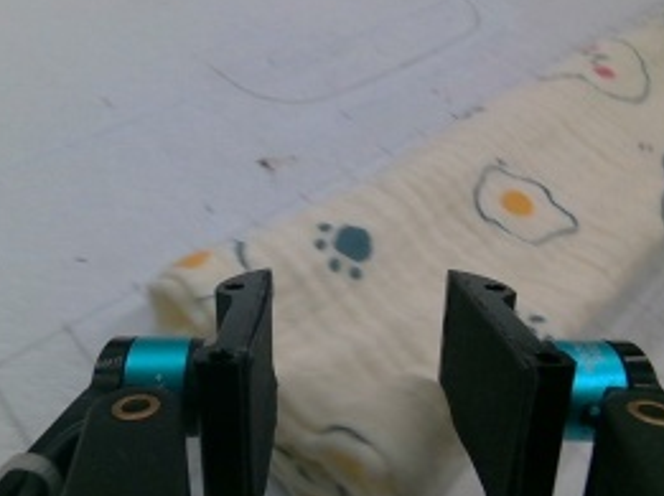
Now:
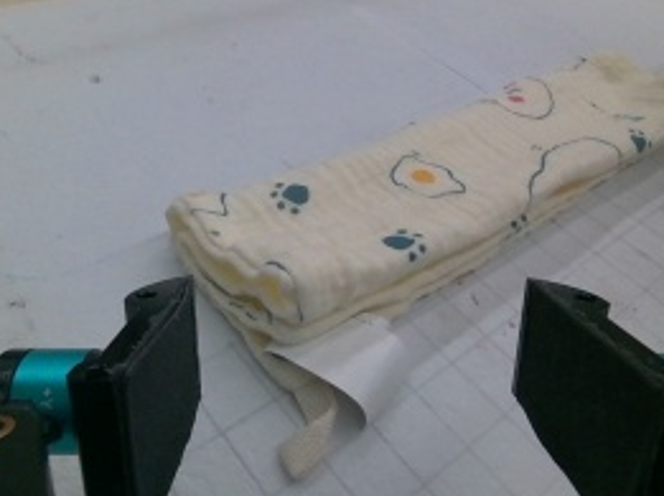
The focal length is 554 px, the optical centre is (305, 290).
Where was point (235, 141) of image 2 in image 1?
[149, 40]
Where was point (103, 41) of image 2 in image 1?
out of view
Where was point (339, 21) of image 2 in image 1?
out of view
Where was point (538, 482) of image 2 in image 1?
hidden
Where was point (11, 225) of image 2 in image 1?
out of view
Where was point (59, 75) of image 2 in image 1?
out of view
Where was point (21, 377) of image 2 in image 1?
on the gripper
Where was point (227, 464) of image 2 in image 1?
hidden
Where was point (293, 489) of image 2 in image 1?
hidden
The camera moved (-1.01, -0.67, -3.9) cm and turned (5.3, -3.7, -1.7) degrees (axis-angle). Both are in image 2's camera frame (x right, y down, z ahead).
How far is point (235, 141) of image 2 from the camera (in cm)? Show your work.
Match in image 1: (149, 40)
Lens distortion: small
With the camera's turn undone = (149, 40) rotated by (-5.3, 3.7, 1.7) degrees = (198, 99)
Shift in y = 99 - 141 = -42 px
Pixels from centre = 99 - 290 = -191 px
Depth = (focal length * move down - pixels from centre * move ahead) / shift = (554 * (-0.67) - (-191) * (-3.9)) / (-42) = (-371.18 - 744.9) / (-42) = -1116.08 / (-42) = 26.6 cm
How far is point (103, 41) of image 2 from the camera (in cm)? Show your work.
Match in image 1: out of view, so can't triangulate
Depth ≈ 30.1 cm
